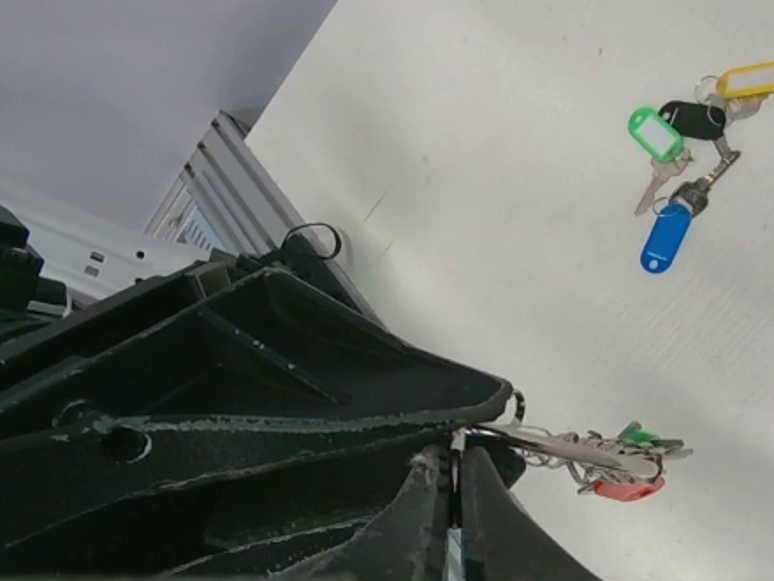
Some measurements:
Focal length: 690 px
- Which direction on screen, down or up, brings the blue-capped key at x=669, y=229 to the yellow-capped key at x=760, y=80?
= up
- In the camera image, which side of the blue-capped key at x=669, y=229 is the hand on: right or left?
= left
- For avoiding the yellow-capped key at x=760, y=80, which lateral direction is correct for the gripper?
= left
